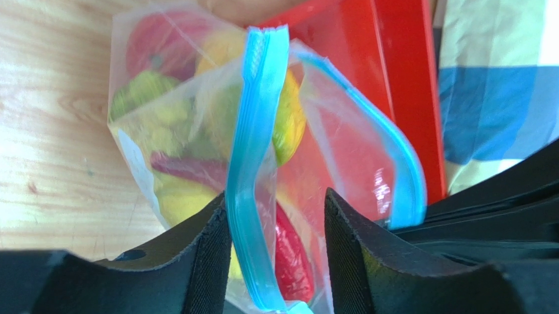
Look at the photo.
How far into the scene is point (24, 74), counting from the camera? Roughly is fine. Approx. 26cm
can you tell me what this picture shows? a black gripper is over a see-through bag with blue edging that holds colorful produce-like items, with a wooden surface, something red and a checked cloth around it.
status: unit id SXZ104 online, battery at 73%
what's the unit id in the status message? the unit id is SXZ104.
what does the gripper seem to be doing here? handling a blue-edged clear bag
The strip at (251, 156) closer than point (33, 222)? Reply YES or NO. YES
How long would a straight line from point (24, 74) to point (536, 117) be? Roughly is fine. Approx. 69cm
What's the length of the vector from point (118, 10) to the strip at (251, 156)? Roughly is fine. Approx. 25cm
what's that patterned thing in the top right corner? it's a checked cloth in white, blue and greenish tones.
